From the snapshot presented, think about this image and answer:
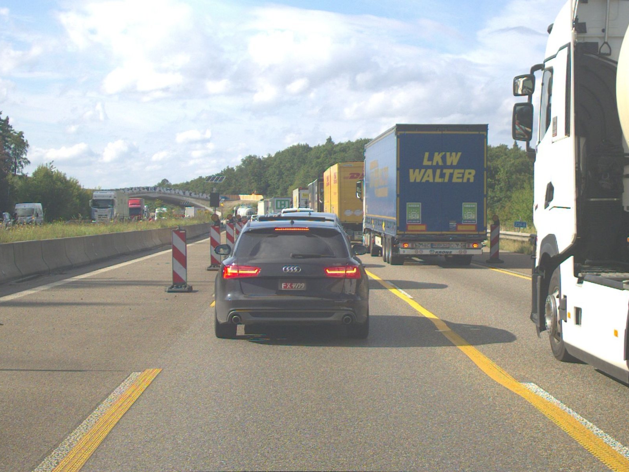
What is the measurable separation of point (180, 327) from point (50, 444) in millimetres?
8966

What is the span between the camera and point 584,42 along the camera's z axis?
43.5 feet

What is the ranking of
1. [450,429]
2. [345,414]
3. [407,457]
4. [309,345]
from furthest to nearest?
[309,345], [345,414], [450,429], [407,457]

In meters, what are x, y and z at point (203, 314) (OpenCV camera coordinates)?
(-1.65, 1.16, 19.96)

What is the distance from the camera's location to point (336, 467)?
814 cm

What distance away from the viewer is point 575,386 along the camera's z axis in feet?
39.6

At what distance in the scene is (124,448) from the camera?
28.6 ft

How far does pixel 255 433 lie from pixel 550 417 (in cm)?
233

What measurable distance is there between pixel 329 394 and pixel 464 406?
3.87 ft

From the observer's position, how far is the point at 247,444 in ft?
29.0

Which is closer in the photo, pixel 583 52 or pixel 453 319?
pixel 583 52

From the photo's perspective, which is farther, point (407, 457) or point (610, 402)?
point (610, 402)

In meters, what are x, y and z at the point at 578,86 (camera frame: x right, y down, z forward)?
(2.57, -1.44, 13.12)

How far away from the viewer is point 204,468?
802cm

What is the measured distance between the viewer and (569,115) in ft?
44.7

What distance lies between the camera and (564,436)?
938 centimetres

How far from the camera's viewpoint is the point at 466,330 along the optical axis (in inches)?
694

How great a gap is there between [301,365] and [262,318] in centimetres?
180

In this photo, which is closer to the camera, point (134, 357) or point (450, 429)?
point (450, 429)

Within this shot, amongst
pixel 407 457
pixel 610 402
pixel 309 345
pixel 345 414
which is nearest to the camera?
pixel 407 457

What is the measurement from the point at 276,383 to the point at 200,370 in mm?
1192

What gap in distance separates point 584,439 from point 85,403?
13.1ft

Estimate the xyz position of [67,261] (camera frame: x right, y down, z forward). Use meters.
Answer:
(-6.50, 0.66, 35.31)
